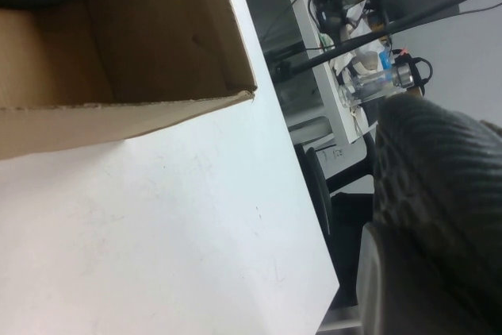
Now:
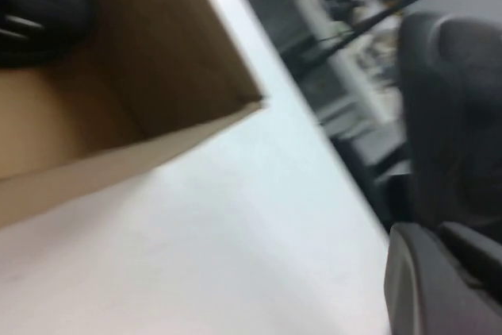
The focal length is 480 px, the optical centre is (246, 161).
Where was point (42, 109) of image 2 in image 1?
[23, 55]
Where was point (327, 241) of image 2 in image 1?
[278, 245]
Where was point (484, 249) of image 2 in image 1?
on the gripper
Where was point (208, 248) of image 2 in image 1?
[163, 230]
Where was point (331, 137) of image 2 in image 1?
[297, 145]
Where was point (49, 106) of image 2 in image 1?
[30, 54]
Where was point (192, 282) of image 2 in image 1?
[141, 260]
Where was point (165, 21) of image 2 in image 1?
out of view
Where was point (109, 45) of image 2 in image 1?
[103, 5]
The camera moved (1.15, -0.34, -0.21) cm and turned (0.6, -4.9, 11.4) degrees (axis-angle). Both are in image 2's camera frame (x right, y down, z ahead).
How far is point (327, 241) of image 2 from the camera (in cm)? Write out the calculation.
Match in image 1: (278, 245)
Lens distortion: small
Corrected for the turn = (278, 245) rotated by (-0.6, 4.9, -11.4) degrees = (336, 239)
Disparity in x = 336 - 327 = 9 px, too small to triangulate
Depth by eye ≈ 62.4 cm
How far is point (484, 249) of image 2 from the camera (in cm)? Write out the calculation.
Match in image 1: it moves with the camera, so can't triangulate
Depth by eye ≈ 9.5 cm
